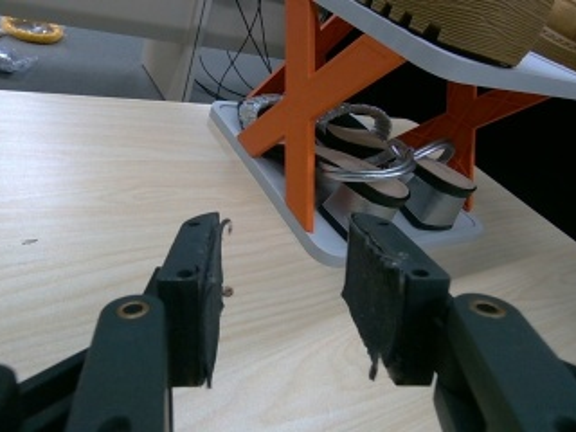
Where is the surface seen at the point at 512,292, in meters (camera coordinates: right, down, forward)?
(0.212, 0.073, 0.390)

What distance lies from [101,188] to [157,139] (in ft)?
0.325

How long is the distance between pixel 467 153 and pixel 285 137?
0.800 feet

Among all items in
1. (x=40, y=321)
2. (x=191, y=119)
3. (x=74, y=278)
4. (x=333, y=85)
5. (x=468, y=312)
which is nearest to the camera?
(x=468, y=312)

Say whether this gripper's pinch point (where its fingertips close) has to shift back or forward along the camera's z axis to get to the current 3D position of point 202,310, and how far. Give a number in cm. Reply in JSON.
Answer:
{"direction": "back", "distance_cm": 3.8}

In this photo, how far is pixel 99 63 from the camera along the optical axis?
6.090 ft

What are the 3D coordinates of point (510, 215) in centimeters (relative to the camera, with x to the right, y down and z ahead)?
(28.7, -0.1, 53.2)

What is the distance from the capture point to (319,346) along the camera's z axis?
254 mm

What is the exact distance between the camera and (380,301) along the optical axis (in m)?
0.084

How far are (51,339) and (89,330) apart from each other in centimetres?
1.9

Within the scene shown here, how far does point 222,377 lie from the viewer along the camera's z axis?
21.2cm

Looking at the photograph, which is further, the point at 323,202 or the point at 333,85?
the point at 323,202

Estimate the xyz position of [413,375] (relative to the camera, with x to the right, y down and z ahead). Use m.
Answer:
(0.025, 0.032, 0.080)

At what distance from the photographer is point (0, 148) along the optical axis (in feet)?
0.932

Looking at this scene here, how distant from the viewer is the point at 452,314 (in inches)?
2.72

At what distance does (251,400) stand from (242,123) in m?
0.295

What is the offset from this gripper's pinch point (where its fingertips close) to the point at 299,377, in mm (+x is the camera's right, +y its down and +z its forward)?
(7, 88, 118)

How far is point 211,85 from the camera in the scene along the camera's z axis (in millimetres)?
2039

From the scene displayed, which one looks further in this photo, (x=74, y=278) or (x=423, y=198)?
(x=423, y=198)

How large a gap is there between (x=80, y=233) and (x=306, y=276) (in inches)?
6.49

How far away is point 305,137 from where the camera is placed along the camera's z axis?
1.041 ft

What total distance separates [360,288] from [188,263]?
0.041 metres

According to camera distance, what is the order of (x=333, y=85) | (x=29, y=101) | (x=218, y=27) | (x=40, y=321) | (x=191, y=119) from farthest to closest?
(x=218, y=27), (x=191, y=119), (x=29, y=101), (x=333, y=85), (x=40, y=321)

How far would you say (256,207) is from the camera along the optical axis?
34.6 cm

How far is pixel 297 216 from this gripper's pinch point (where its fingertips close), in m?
0.217

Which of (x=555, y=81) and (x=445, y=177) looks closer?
(x=555, y=81)

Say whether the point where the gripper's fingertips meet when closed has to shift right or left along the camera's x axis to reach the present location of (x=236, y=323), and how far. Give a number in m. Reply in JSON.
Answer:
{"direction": "left", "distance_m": 0.032}
